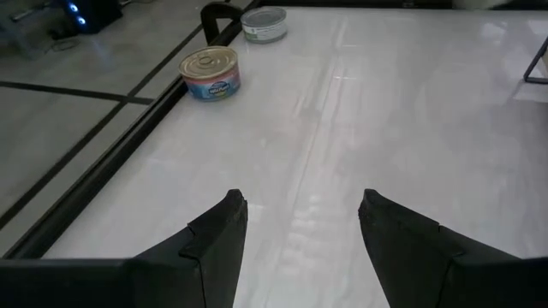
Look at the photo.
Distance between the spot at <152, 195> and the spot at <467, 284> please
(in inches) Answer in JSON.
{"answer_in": 12.1}
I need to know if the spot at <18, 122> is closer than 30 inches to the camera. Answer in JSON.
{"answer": false}
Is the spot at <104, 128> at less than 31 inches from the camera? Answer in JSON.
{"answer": false}
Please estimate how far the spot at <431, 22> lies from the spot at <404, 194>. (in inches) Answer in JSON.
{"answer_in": 15.8}
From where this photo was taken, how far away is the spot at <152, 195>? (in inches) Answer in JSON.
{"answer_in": 12.0}
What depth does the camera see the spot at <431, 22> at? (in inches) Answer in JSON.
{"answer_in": 20.0}
